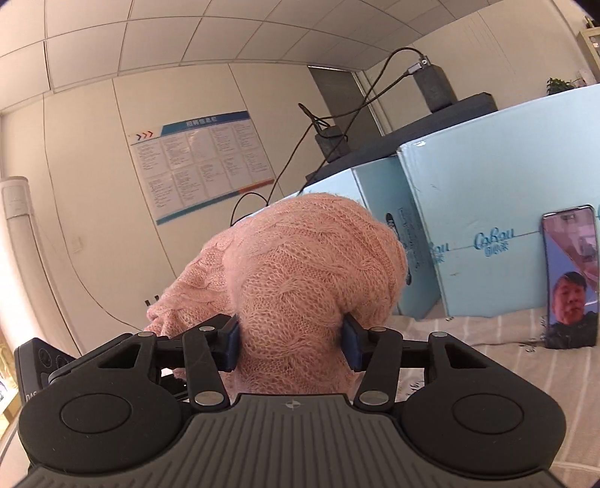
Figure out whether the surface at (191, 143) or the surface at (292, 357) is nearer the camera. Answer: The surface at (292, 357)
